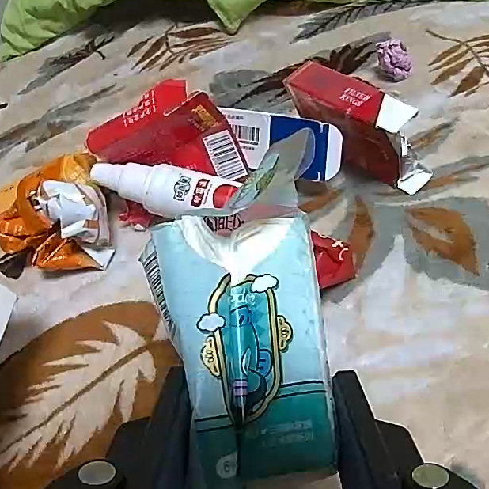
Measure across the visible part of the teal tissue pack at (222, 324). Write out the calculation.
Real span ≈ 3.4 cm
Edge pixels: (168, 331), (320, 314)
Apparent span = √((320 - 168)² + (331 - 314)²) = 153 px
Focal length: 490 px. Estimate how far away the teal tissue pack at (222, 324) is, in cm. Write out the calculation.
Distance from the camera = focal length × real span / apparent span = 490 × 3.4 / 153 = 10.9 cm
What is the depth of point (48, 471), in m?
0.187
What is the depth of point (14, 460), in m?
0.194
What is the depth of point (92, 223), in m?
0.262
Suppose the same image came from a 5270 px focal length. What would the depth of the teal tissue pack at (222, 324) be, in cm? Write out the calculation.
Distance from the camera = focal length × real span / apparent span = 5270 × 3.4 / 153 = 117.1 cm
